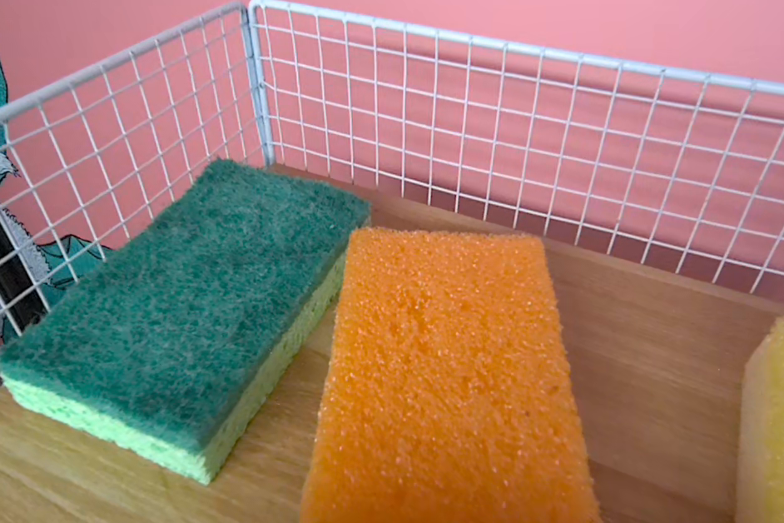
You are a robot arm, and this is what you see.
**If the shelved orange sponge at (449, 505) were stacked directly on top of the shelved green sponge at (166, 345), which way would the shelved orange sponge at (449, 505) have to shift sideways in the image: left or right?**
Left.

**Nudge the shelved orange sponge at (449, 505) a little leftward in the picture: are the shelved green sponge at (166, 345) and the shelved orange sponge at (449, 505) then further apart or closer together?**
Closer together.

